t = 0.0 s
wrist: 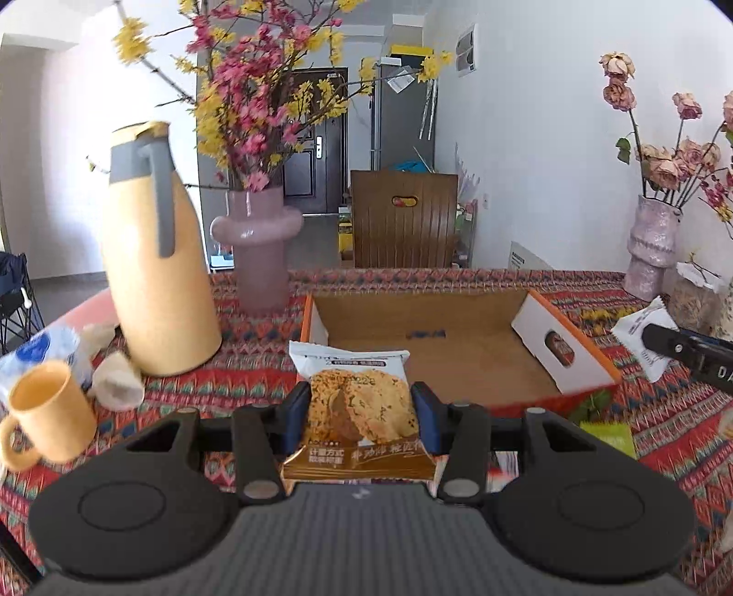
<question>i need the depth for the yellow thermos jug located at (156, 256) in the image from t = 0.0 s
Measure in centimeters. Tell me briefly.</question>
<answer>32.6 cm.</answer>
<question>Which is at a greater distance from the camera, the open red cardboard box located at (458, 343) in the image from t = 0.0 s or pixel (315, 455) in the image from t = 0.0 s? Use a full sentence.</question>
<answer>The open red cardboard box located at (458, 343) in the image from t = 0.0 s sits farther back.</answer>
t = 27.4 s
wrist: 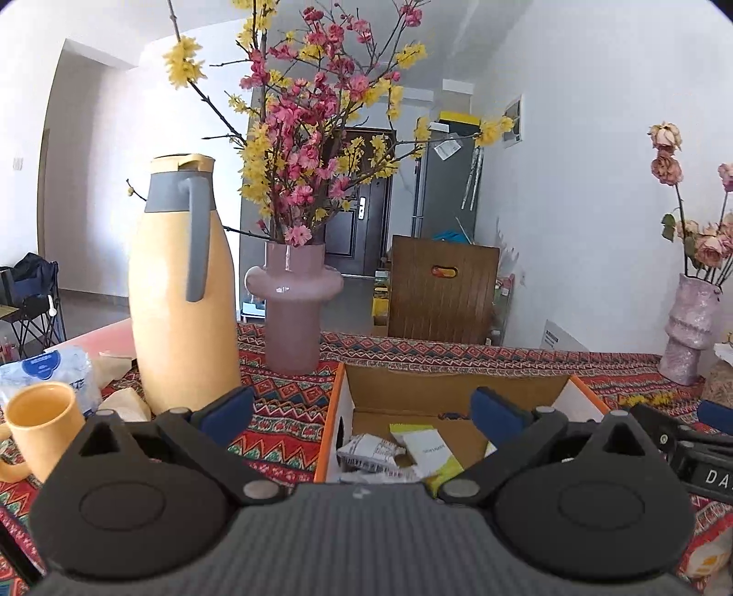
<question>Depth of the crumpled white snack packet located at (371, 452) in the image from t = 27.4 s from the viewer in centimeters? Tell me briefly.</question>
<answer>It's roughly 30.5 cm from the lens.</answer>
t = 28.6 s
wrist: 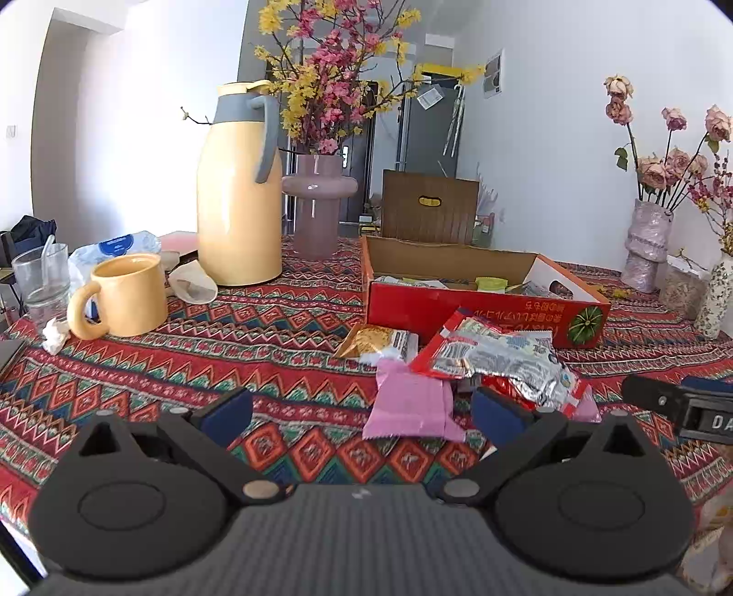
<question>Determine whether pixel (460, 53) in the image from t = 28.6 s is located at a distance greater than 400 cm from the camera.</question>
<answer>No.</answer>
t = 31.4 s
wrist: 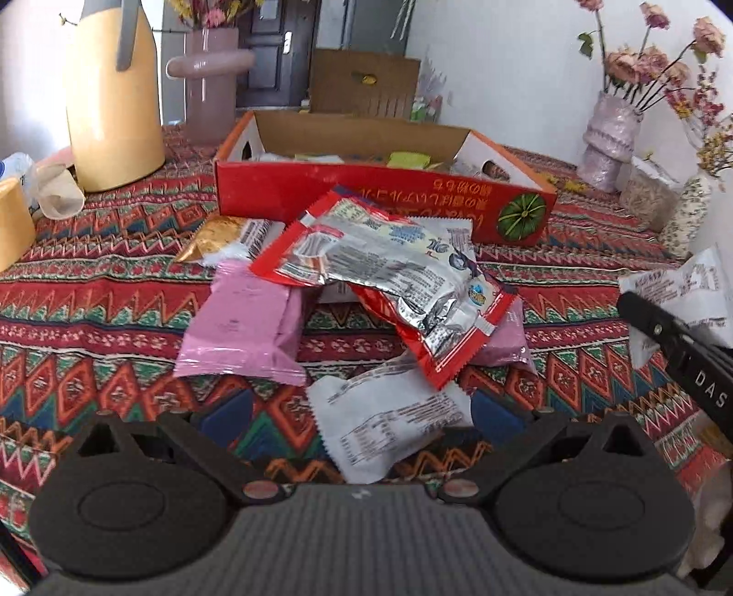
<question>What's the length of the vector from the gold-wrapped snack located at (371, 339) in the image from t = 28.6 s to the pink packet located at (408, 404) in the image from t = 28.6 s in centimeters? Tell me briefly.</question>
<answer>Around 9.6 cm.</answer>
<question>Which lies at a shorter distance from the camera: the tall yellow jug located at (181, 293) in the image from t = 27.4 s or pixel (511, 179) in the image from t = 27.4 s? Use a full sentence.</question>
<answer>That would be the tall yellow jug located at (181, 293) in the image from t = 27.4 s.</answer>
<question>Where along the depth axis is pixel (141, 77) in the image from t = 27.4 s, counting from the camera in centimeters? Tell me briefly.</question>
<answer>219.4 cm, roughly.</answer>
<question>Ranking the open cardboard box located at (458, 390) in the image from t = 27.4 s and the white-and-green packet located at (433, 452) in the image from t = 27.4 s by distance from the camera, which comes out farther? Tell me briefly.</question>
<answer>That's the open cardboard box.</answer>
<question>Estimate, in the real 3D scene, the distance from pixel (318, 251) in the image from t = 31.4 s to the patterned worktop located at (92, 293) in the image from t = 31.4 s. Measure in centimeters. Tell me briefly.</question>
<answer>Close to 18.5 cm.</answer>
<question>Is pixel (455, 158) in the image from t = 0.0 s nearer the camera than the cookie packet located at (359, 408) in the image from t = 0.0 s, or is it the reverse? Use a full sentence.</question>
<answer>The closer one is the cookie packet located at (359, 408) in the image from t = 0.0 s.</answer>
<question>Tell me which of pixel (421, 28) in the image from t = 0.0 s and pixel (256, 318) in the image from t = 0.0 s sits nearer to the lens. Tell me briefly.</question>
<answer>Pixel (256, 318) in the image from t = 0.0 s is closer.</answer>
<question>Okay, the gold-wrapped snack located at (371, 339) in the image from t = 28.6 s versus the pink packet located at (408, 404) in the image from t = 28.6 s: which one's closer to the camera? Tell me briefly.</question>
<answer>Pretty sure it's the pink packet.</answer>
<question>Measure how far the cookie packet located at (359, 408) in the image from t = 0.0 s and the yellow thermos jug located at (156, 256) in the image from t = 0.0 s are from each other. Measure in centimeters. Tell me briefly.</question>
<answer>That's roughly 31.8 cm.</answer>
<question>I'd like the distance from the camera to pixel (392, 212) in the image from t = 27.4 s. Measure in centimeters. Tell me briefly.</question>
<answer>I'd say 461.7 cm.</answer>
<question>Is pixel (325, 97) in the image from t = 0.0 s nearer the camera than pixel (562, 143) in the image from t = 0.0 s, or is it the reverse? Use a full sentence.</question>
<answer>That would be pixel (325, 97) in the image from t = 0.0 s.</answer>
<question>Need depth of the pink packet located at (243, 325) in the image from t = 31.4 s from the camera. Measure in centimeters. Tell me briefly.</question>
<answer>Estimated at 18.1 cm.</answer>
